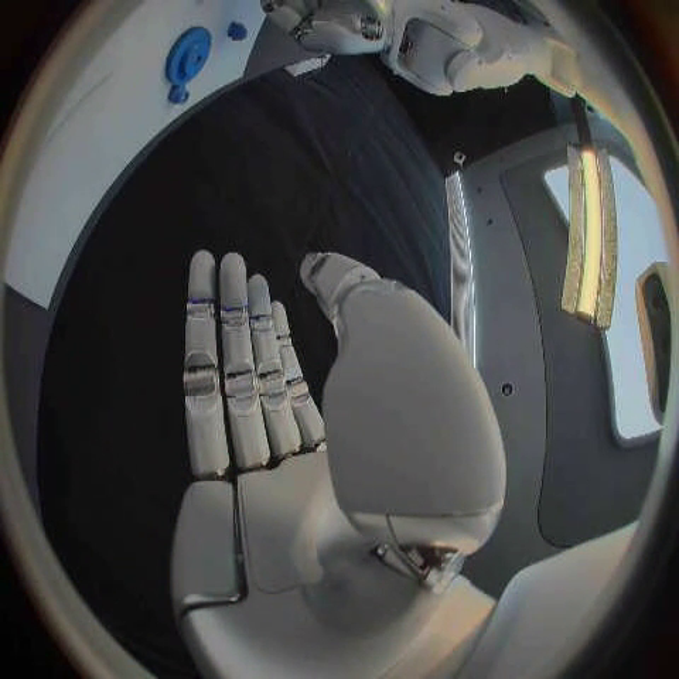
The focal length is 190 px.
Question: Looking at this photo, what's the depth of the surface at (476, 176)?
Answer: Roughly 1.49 meters.

